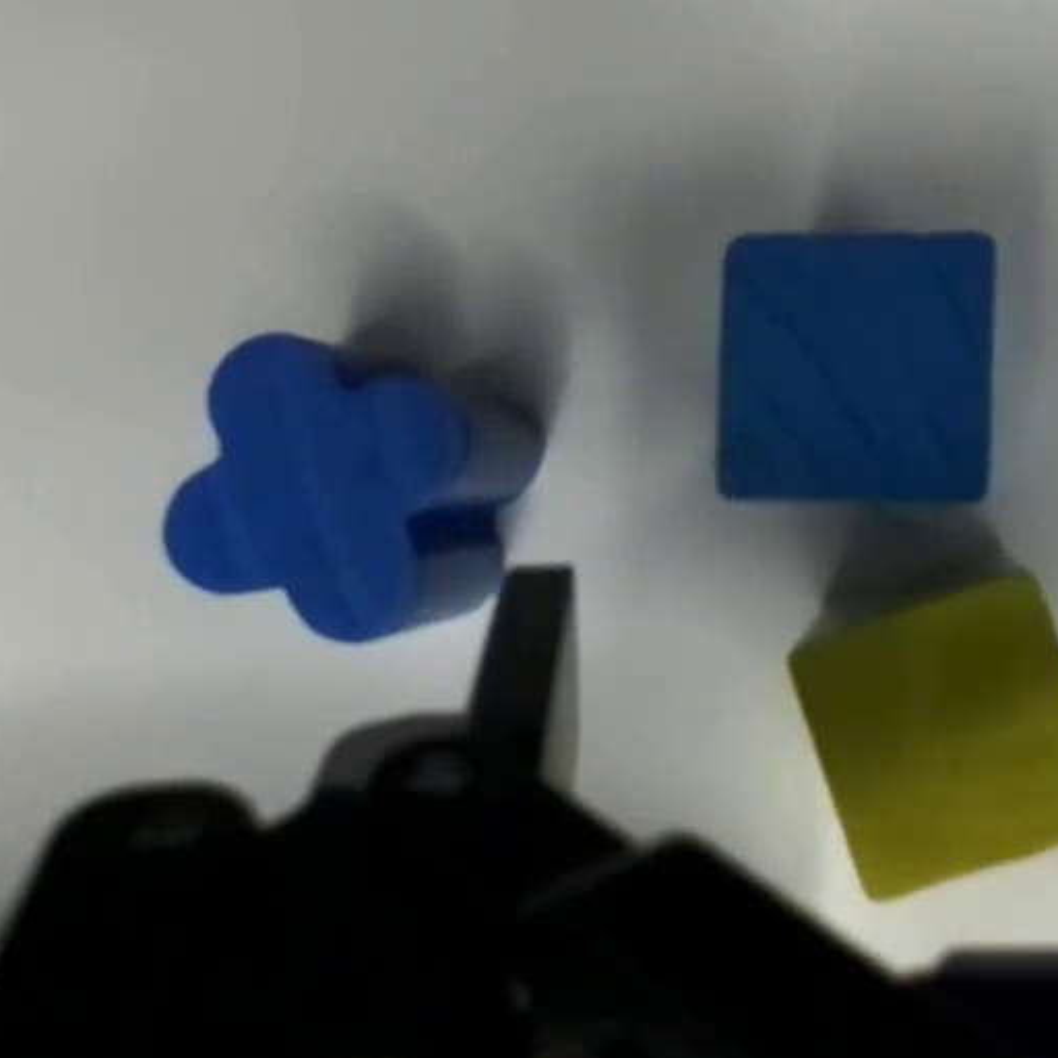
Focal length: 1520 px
On the screen, to get to the yellow block at (943, 709), which vertical direction does the squarer blue block at (852, 306) need to take? Down.
With the gripper fingers opening to 0.05 m, is the squarer blue block at (852, 306) too wide to fit between them? (Y/N) N.
Determine whether the yellow block at (943, 709) must move left or right to become horizontally centred in the image. Left.
